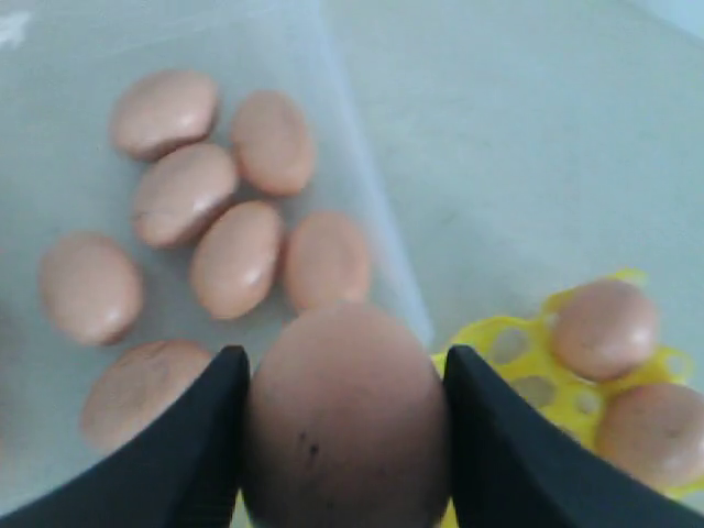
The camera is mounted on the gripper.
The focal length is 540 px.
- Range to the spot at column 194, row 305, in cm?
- Approx. 30.2cm
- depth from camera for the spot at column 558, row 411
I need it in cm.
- Approx. 25.1cm
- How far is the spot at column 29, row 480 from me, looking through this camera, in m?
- Approx. 0.266m
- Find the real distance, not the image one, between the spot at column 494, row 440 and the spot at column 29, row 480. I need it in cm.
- Approx. 26.7cm
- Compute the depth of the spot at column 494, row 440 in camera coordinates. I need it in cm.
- Approx. 8.7cm
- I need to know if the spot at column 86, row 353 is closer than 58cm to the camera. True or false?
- True
